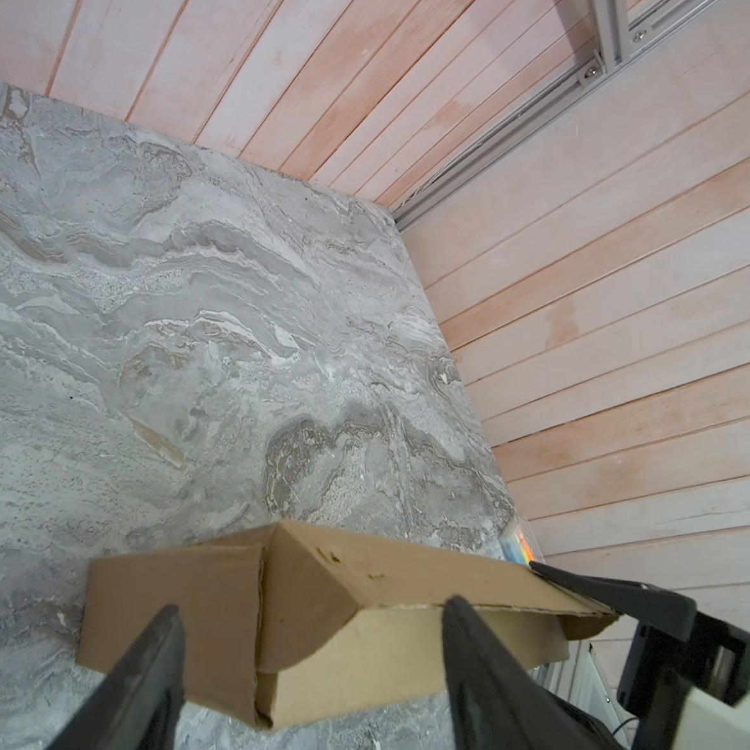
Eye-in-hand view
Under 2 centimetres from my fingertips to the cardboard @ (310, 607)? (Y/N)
N.
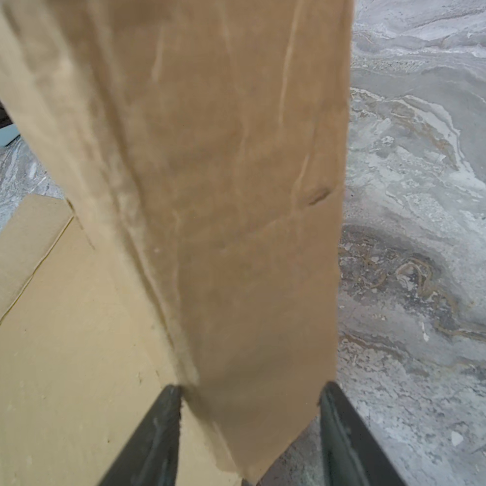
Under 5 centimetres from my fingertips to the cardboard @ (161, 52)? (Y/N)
N.
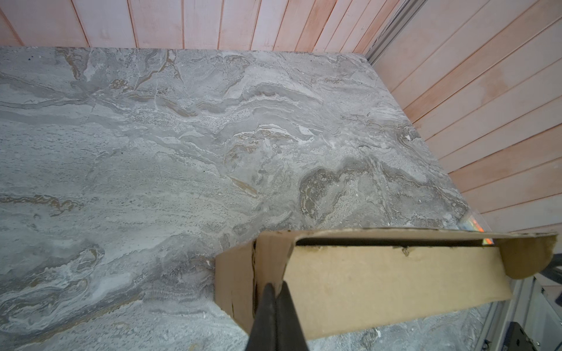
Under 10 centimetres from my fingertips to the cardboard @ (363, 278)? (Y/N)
Y.
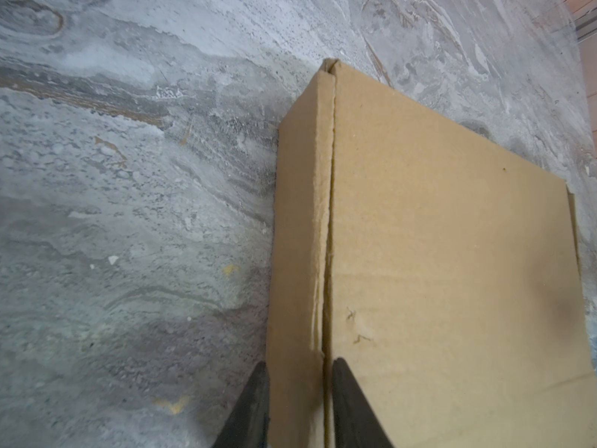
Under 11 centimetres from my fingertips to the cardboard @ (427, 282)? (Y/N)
Y.
